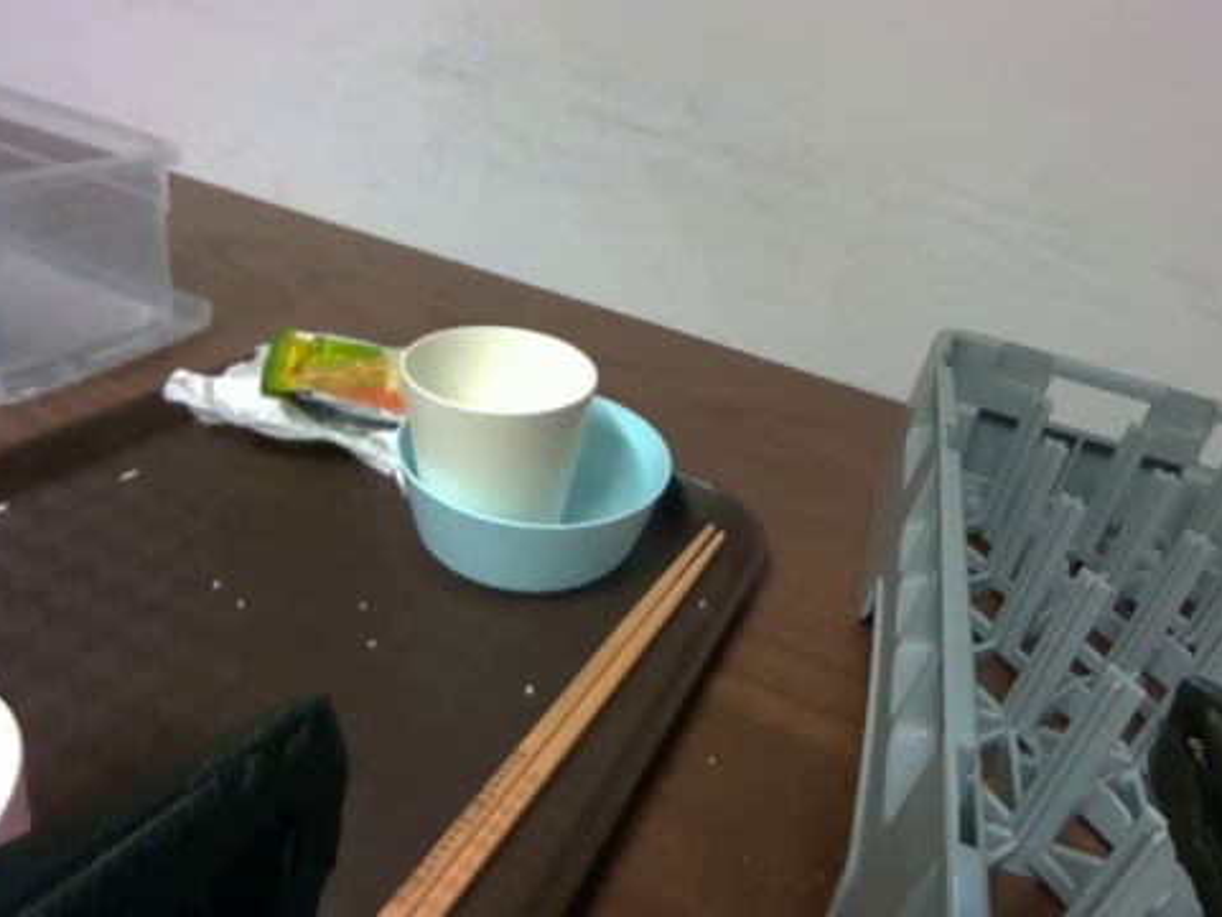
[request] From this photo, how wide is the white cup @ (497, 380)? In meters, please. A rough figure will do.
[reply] approximately 0.07 meters
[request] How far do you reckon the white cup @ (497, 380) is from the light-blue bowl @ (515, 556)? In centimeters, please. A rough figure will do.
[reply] approximately 8 centimeters
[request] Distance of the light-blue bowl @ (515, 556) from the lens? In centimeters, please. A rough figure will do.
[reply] approximately 33 centimeters
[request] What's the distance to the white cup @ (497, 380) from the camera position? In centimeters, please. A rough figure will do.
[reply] approximately 35 centimeters
